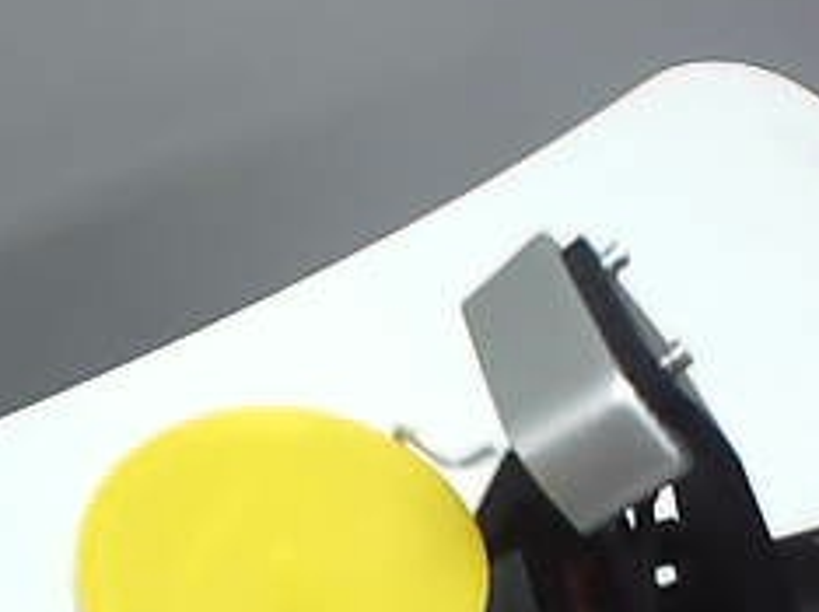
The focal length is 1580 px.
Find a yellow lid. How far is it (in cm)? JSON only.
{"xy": [278, 564], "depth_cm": 26.7}
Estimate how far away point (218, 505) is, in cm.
27.3
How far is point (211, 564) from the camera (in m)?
0.265
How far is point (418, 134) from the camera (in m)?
1.143
